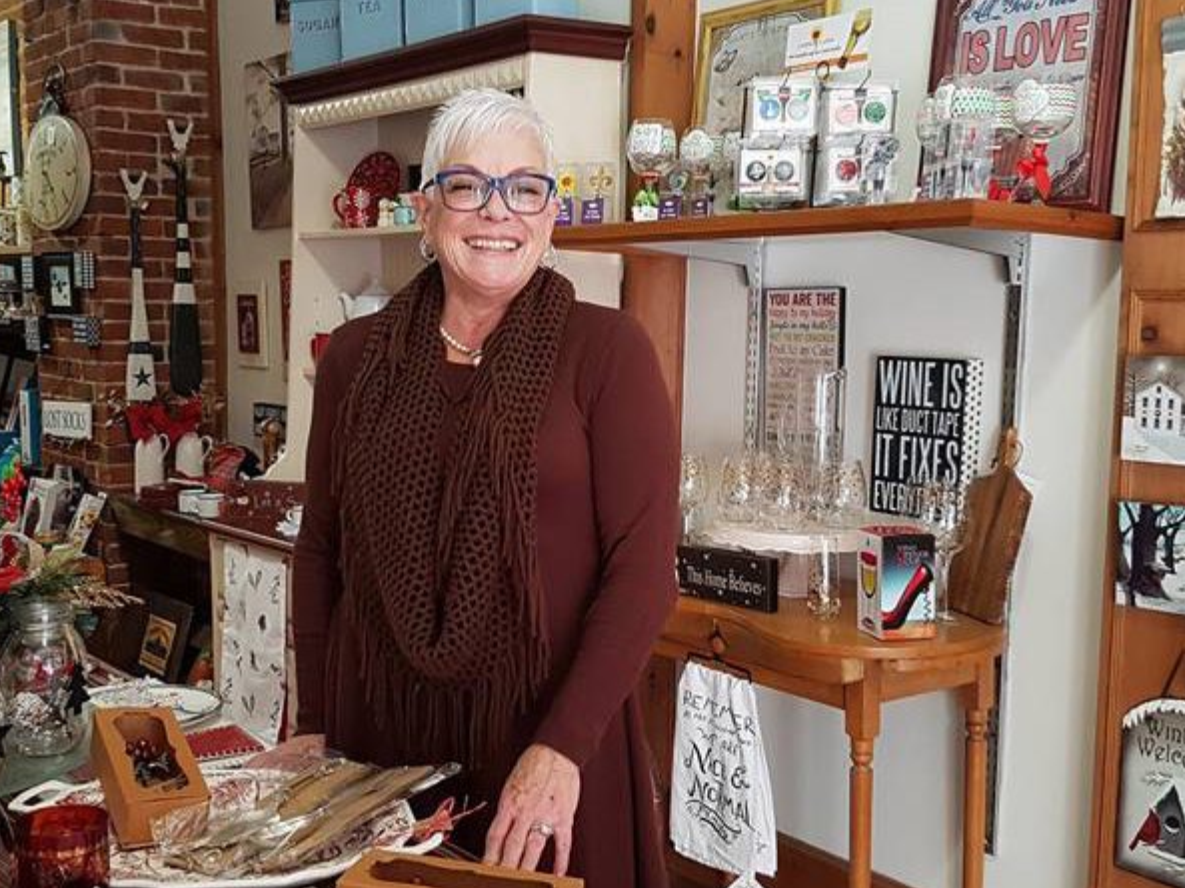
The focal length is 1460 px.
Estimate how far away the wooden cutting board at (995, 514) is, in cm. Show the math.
Edges: (1016, 430), (970, 618)
Physical size ≈ 36.8 cm
Apparent size = √((1016 − 970)² + (618 − 430)²) = 194 px
Distance = focal length × physical size / apparent size = 1460 × 36.8 / 194 = 276.9 cm
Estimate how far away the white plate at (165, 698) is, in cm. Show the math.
Edges: (91, 688), (220, 708)
Physical size ≈ 18.3 cm
Apparent size = √((220 − 91)² + (708 − 688)²) = 131 px
Distance = focal length × physical size / apparent size = 1460 × 18.3 / 131 = 204.0 cm
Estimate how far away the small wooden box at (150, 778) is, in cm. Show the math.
Edges: (146, 707), (146, 846)
Physical size ≈ 14.4 cm
Apparent size = 846 − 707 = 139 px
Distance = focal length × physical size / apparent size = 1460 × 14.4 / 139 = 151.3 cm
